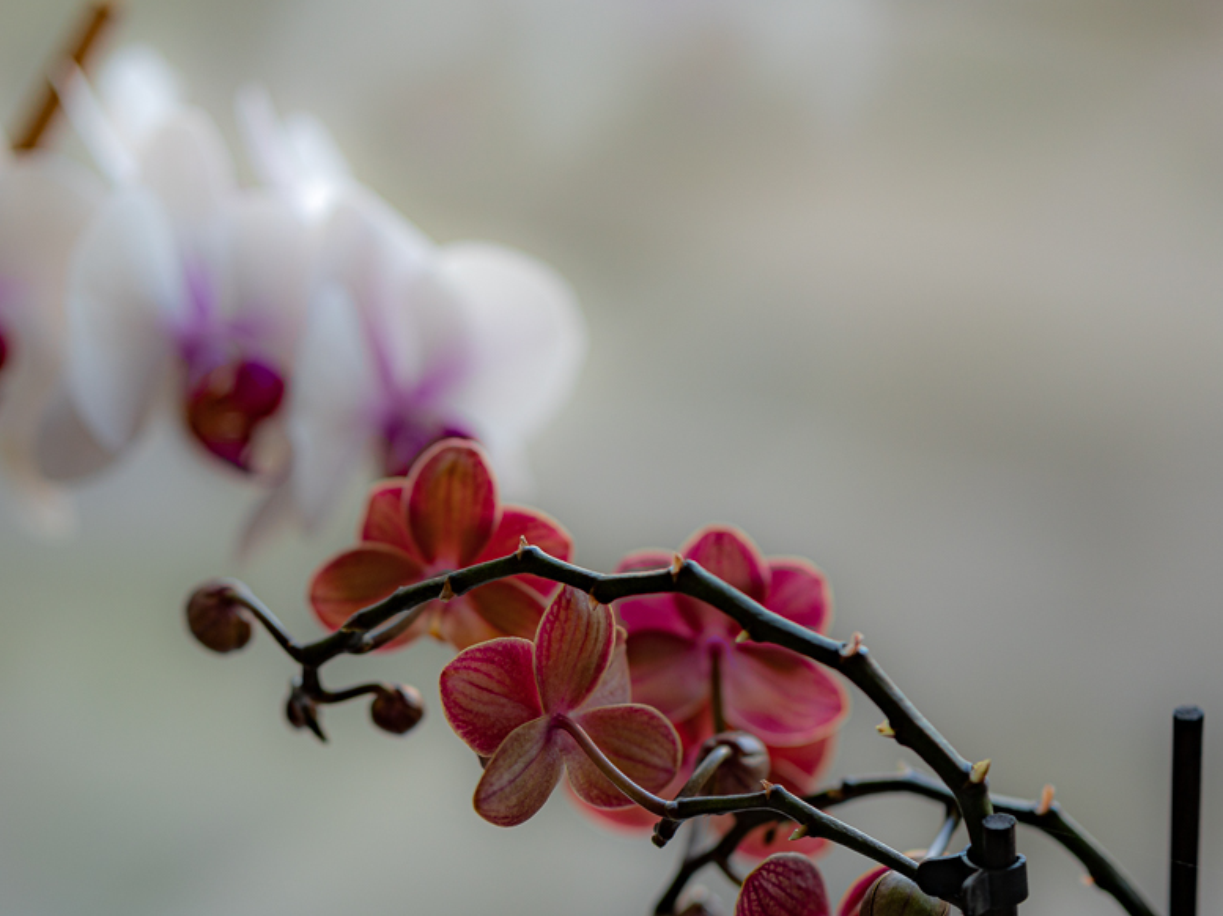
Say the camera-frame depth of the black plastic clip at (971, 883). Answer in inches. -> About 10.0 in.
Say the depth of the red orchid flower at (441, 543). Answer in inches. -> About 12.5 in.
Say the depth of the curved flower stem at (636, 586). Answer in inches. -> About 10.6 in.
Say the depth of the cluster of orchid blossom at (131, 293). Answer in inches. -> About 15.7 in.
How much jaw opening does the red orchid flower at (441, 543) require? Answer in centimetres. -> About 4.6 cm.
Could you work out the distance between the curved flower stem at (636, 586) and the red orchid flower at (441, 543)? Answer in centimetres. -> About 5.6 cm.
